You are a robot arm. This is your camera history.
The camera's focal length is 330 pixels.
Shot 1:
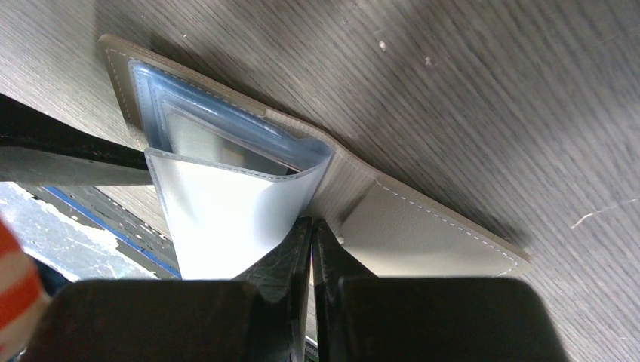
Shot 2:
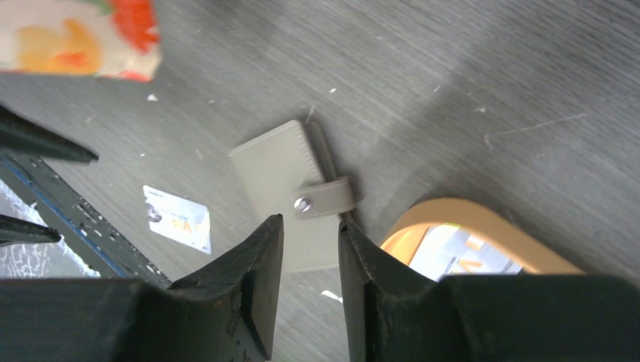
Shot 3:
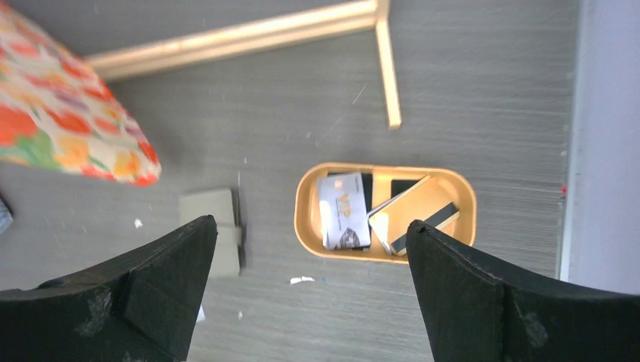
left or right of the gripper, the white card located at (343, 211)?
right
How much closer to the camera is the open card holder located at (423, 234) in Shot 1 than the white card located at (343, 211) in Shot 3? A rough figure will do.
270 millimetres
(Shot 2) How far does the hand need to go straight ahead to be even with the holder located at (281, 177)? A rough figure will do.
around 67 millimetres
